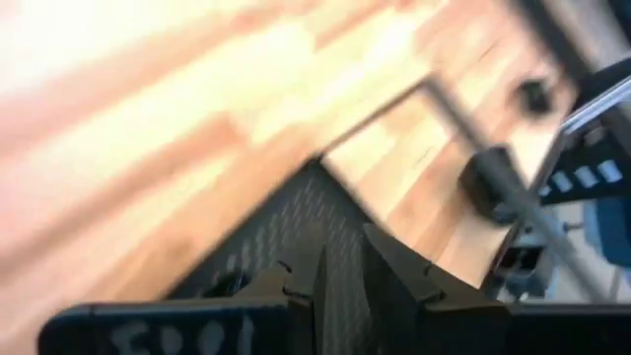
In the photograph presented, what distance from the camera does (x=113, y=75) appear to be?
0.245 m

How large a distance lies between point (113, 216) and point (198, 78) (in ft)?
0.430

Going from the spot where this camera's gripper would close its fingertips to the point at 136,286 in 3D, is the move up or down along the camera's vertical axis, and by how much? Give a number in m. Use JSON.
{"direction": "down", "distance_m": 0.054}

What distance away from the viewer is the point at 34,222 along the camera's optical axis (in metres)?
0.203

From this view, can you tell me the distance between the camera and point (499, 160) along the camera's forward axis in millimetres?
377

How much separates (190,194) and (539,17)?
657 millimetres

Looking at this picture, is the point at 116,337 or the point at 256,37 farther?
the point at 256,37

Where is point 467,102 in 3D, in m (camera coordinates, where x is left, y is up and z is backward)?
(-0.204, 0.107, -0.435)

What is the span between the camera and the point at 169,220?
23.8 centimetres

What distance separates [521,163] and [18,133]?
1.804 feet

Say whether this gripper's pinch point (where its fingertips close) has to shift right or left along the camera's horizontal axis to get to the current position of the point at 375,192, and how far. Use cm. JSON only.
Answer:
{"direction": "right", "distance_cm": 4.8}

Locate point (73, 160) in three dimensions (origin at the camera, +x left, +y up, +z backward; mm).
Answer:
(171, 14, -220)

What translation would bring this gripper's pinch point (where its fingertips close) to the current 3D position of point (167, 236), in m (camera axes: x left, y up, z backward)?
(0.122, -0.022, -0.126)

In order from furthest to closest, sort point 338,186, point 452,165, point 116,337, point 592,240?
point 592,240 → point 452,165 → point 338,186 → point 116,337

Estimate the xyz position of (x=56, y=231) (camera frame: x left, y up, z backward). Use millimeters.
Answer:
(172, -33, -207)

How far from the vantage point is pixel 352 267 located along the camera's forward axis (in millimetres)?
294

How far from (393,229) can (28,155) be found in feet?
0.992

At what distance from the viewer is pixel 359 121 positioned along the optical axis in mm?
341

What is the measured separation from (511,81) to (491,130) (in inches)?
4.66

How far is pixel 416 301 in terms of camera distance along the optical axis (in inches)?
2.40

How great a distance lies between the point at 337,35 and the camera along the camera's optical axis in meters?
0.358

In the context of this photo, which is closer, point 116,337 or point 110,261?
point 116,337

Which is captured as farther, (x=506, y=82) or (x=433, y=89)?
(x=506, y=82)

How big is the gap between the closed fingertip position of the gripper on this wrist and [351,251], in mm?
195

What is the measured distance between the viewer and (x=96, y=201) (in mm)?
221

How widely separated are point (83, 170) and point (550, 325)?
0.267m

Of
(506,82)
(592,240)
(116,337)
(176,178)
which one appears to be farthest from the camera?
(592,240)
